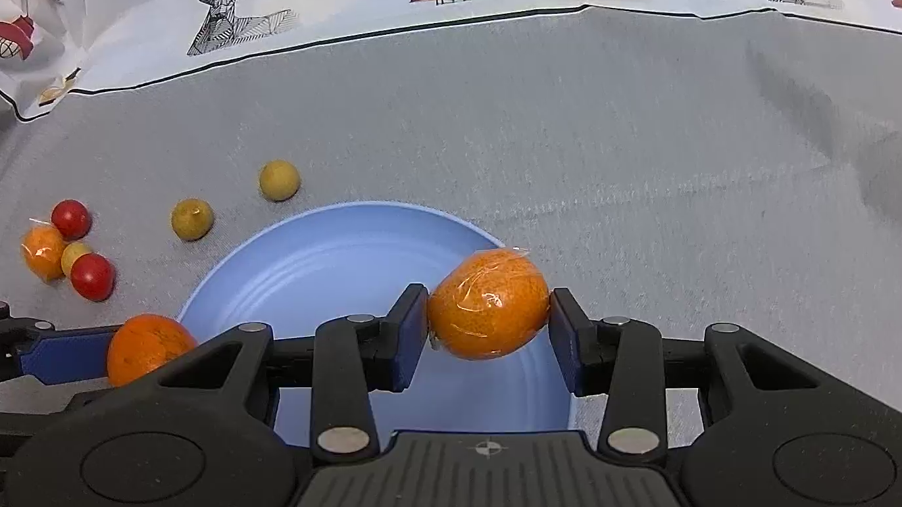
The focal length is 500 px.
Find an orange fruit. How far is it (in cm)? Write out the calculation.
Position in the image: (492, 304)
Endpoints: (445, 347), (535, 266)
Span in the image = sqrt((535 - 445)**2 + (347 - 266)**2) = 121 px
True span ~ 3.5 cm
Distance = focal length * true span / span in the image = 500 * 3.5 / 121 = 14.5 cm
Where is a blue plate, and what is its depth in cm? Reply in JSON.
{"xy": [320, 265], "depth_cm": 25.9}
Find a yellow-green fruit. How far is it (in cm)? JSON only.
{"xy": [280, 179], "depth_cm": 29.4}
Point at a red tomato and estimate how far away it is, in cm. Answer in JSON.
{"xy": [90, 274], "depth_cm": 23.7}
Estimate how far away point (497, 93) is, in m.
0.36
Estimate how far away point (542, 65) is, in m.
0.37
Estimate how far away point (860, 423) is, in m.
0.05
